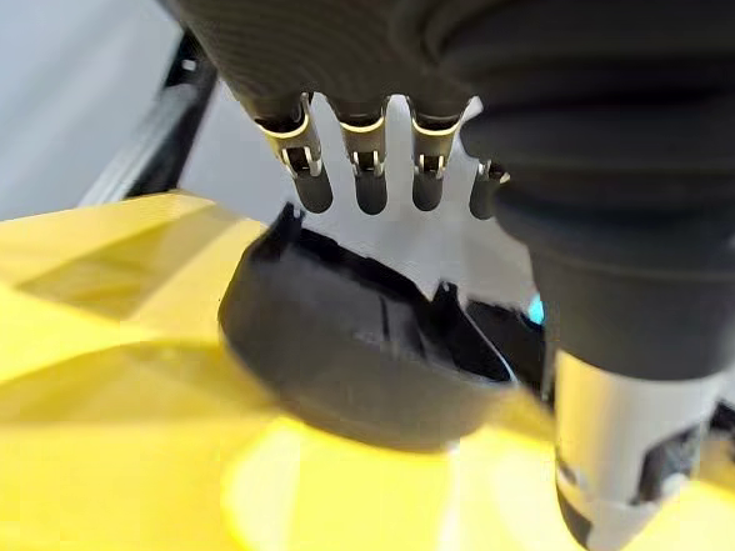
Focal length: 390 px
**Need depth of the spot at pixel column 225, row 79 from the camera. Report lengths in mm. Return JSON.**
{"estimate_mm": 96}

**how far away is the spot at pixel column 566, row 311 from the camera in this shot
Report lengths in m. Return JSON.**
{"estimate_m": 0.063}

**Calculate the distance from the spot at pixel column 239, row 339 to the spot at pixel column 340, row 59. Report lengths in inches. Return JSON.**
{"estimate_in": 4.1}

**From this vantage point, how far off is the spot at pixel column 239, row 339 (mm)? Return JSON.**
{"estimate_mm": 147}

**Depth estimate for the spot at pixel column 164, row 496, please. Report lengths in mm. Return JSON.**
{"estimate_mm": 112}

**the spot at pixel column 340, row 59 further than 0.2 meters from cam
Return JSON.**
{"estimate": false}

